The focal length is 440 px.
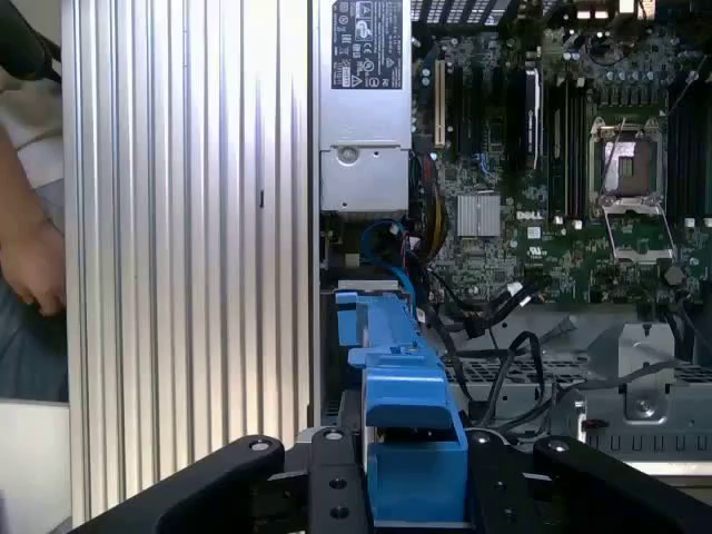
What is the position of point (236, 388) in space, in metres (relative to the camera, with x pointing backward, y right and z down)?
(-0.488, -0.134, 0.130)

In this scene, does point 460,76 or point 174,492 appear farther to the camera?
point 460,76

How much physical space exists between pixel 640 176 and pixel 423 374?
1.485 ft

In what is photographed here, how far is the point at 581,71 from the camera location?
0.440m

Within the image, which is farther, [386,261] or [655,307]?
[655,307]

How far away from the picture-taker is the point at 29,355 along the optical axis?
2.237 feet

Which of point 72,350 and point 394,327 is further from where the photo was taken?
point 72,350

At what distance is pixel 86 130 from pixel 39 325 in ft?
1.231

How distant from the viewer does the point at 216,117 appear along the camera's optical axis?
0.475 m

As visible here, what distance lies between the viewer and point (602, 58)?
441 millimetres

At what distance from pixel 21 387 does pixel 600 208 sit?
0.829 m

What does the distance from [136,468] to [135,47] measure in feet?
1.530

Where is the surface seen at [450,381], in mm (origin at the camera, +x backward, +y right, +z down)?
(-398, 84, 99)

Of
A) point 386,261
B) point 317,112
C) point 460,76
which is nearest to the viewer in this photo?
point 317,112

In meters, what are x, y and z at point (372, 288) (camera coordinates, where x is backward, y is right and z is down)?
(-0.324, 0.011, 0.012)

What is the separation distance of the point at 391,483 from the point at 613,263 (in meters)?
0.443

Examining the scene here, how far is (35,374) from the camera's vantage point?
67.3cm

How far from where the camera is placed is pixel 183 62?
47.3 centimetres

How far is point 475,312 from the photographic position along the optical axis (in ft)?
1.488

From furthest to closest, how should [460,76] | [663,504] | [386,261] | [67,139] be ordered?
[67,139] > [460,76] > [386,261] > [663,504]

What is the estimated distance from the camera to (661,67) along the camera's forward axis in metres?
0.444

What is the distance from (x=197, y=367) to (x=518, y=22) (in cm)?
49.0

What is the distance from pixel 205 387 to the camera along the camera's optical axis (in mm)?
488
